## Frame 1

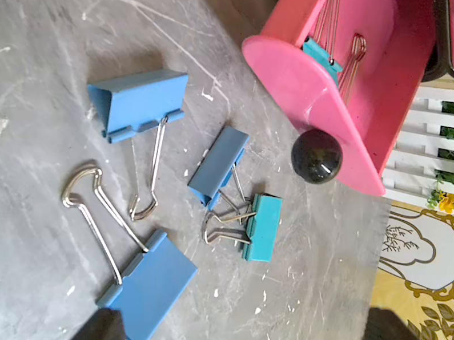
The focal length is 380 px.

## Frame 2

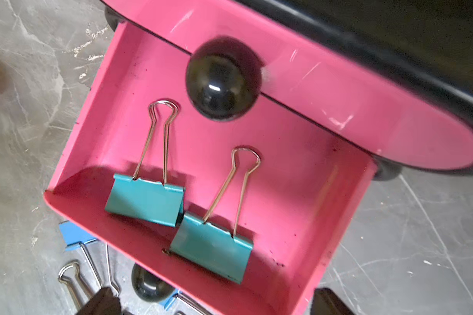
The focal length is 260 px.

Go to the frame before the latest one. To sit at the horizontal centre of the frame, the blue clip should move right.
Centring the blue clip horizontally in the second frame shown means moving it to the right.
